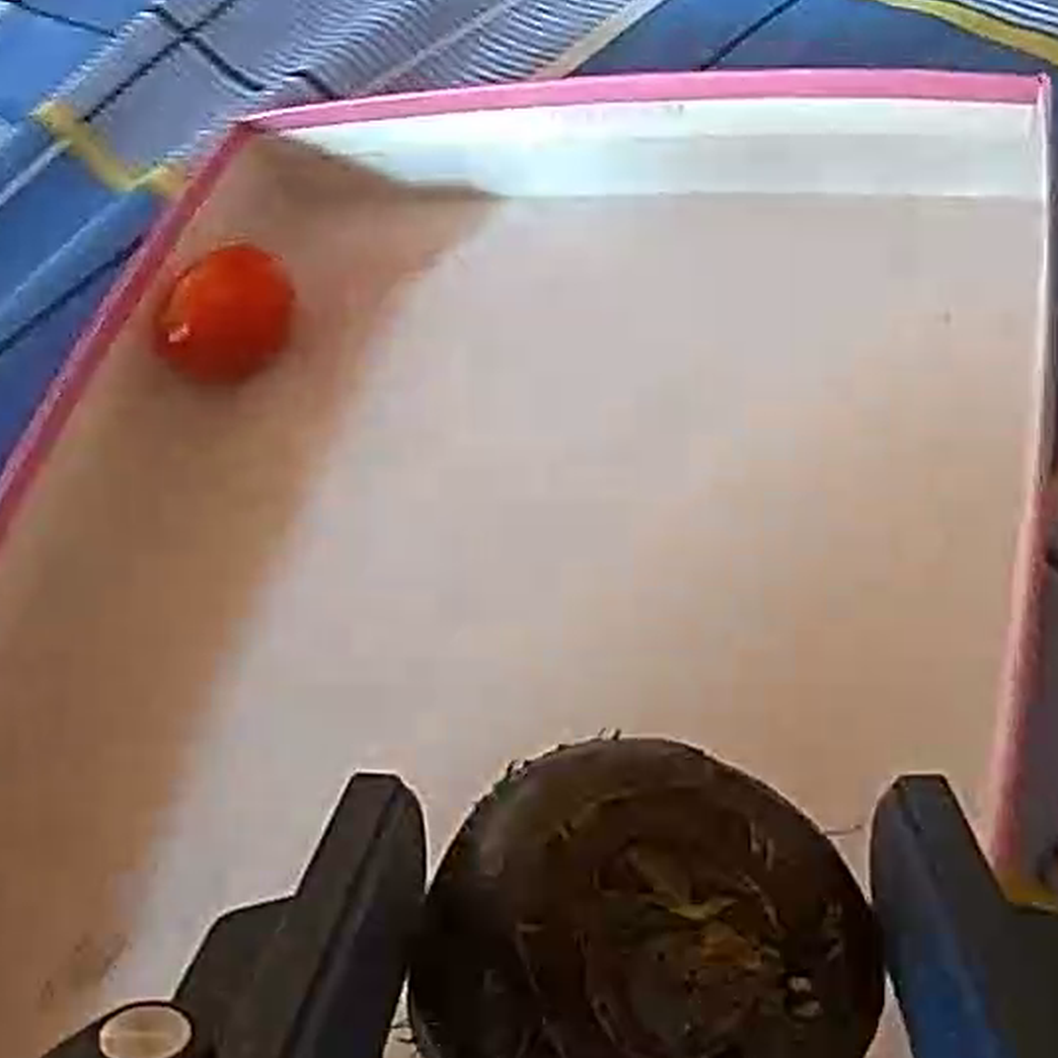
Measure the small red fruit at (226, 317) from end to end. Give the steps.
True span ~ 3.2 cm
Edges: (196, 383), (259, 247)
Span in the image = sqrt((259 - 196)**2 + (383 - 247)**2) = 150 px
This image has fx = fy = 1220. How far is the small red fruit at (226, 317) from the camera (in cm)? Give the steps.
Distance = focal length * true span / span in the image = 1220 * 3.2 / 150 = 26.0 cm
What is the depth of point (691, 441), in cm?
21.5
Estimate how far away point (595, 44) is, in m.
0.300
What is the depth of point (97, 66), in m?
0.338
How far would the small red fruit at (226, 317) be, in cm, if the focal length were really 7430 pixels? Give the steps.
Distance = focal length * true span / span in the image = 7430 * 3.2 / 150 = 158.5 cm
